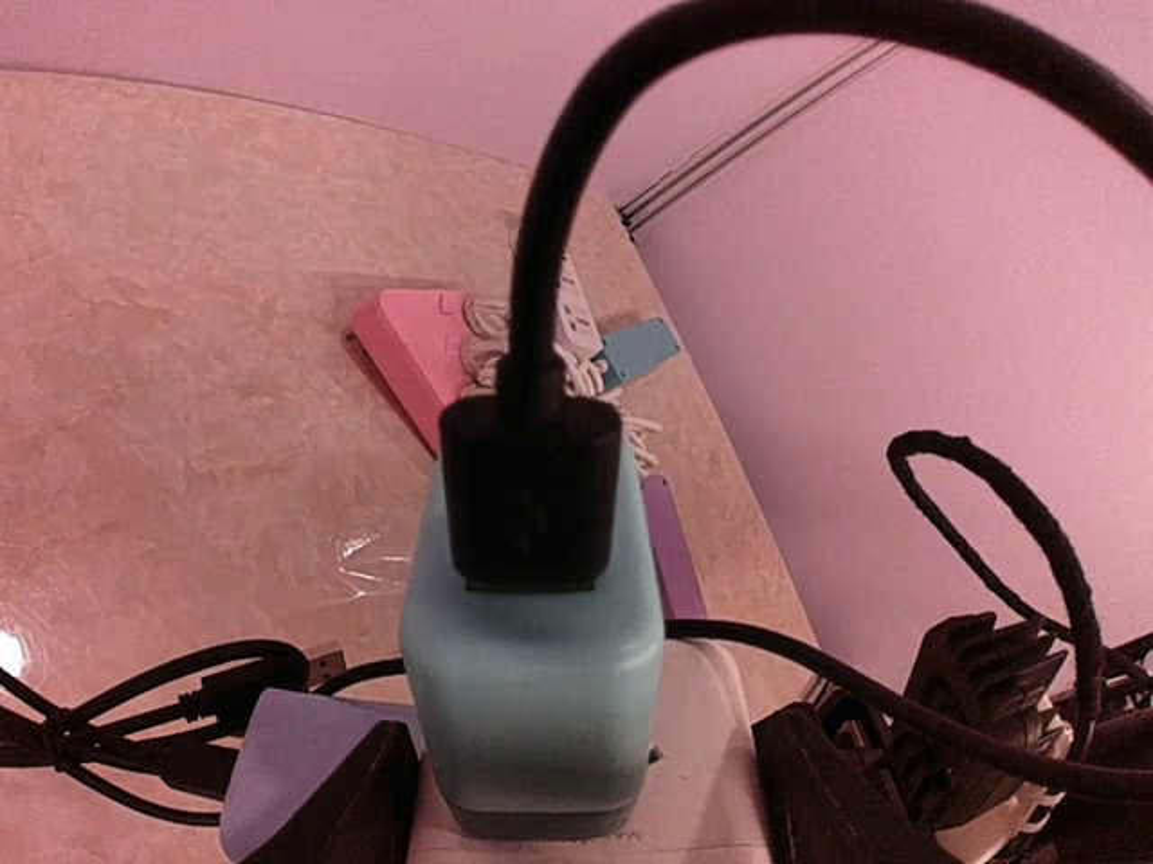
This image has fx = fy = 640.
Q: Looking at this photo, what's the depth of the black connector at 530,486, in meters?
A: 0.056
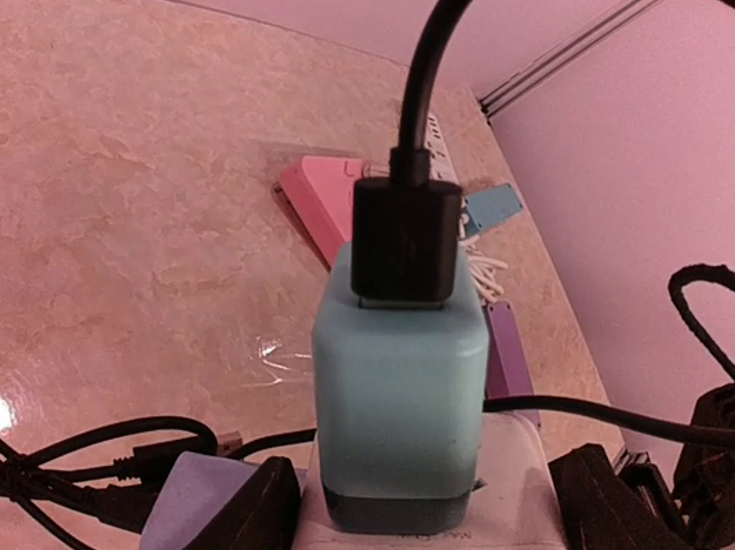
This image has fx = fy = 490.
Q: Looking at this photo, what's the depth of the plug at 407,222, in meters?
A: 0.066
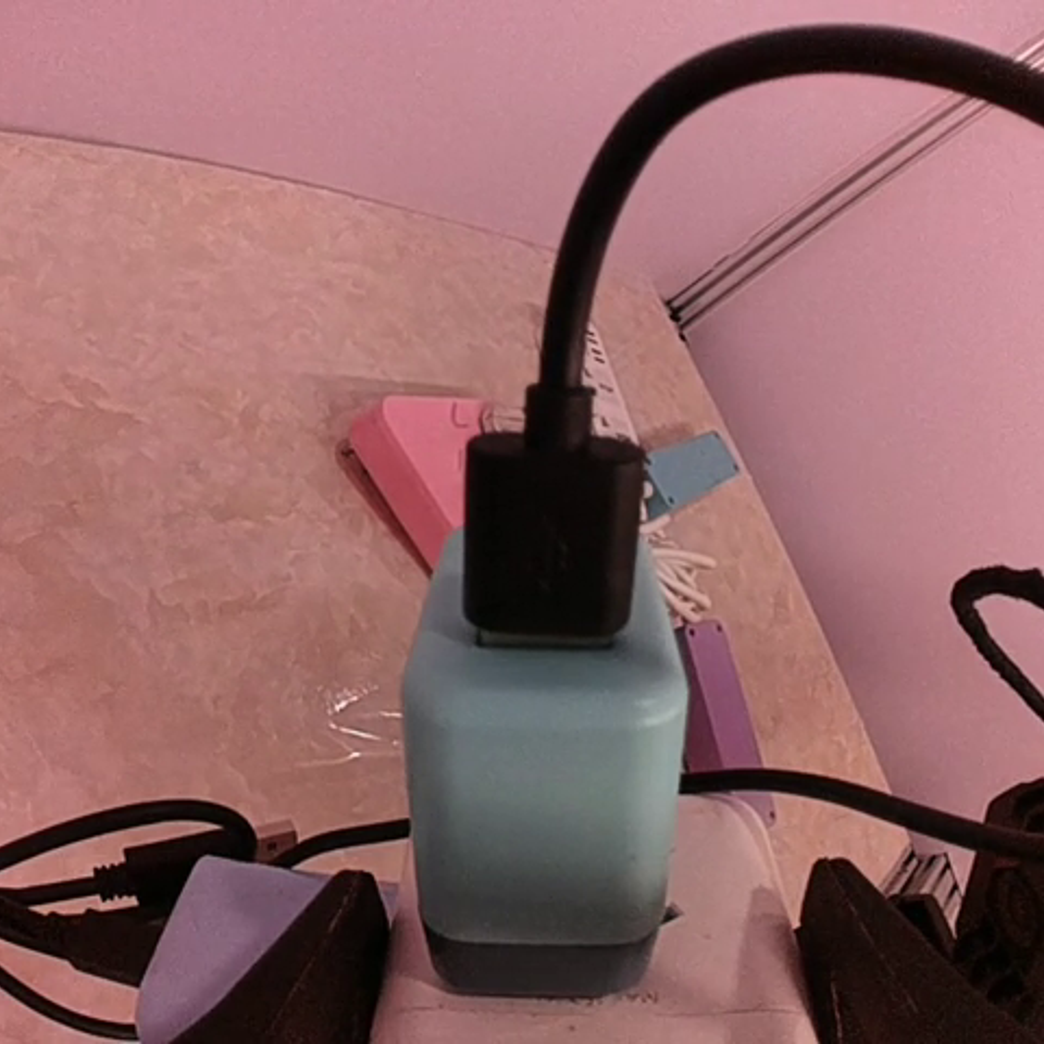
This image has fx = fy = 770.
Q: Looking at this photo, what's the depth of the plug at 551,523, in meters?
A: 0.066
